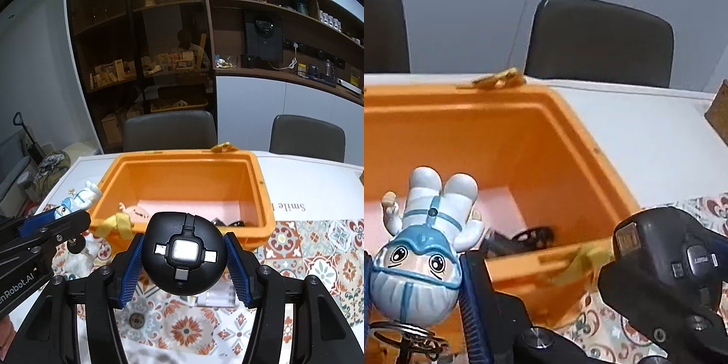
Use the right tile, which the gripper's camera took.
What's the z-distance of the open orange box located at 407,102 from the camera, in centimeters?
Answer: 32 cm.
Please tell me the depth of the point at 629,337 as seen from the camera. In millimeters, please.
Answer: 406 mm.
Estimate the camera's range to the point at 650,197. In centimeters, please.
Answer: 58 cm.
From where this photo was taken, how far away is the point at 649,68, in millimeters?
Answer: 840 mm.
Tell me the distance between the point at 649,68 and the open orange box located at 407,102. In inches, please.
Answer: 25 in.
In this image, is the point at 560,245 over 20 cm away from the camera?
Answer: Yep.
